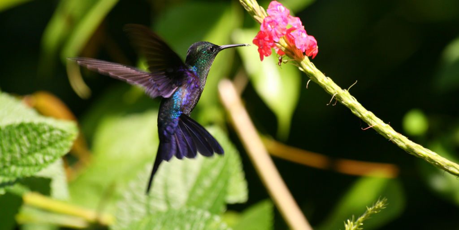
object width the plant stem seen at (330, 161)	1.0 centimetres
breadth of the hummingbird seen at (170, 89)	7.0 centimetres
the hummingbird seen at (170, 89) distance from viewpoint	37.2 centimetres
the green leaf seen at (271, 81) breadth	3.4 centimetres
